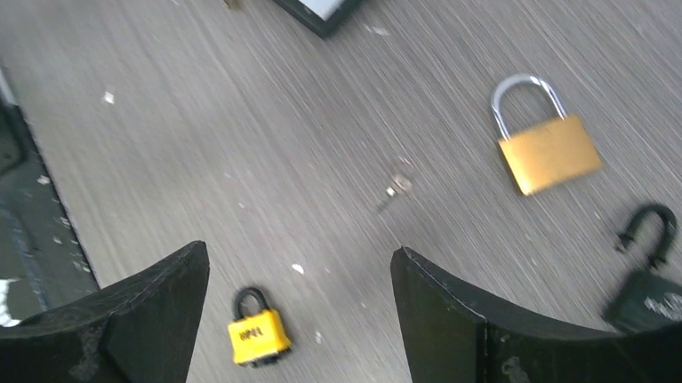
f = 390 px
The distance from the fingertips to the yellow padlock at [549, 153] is 10.7 inches.
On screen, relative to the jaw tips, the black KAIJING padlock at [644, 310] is lower.
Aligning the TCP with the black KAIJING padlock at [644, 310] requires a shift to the right.
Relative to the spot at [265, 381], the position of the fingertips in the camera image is higher.
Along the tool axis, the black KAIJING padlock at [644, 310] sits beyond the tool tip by 1.7 inches.
